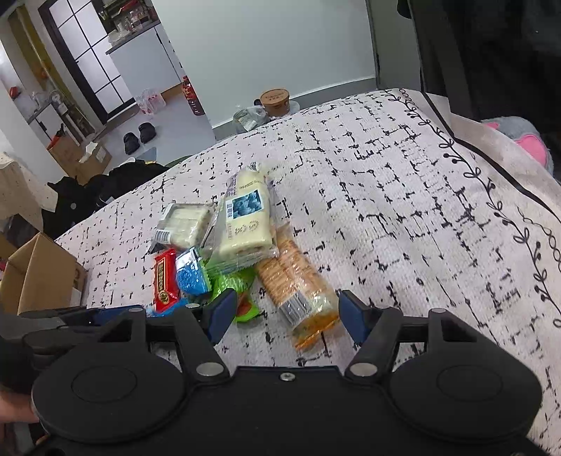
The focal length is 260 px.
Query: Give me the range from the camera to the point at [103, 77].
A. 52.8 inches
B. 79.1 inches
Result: B. 79.1 inches
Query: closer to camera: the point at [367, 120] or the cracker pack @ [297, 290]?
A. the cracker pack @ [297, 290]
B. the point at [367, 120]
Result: A. the cracker pack @ [297, 290]
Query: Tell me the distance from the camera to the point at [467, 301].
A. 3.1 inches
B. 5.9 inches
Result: B. 5.9 inches
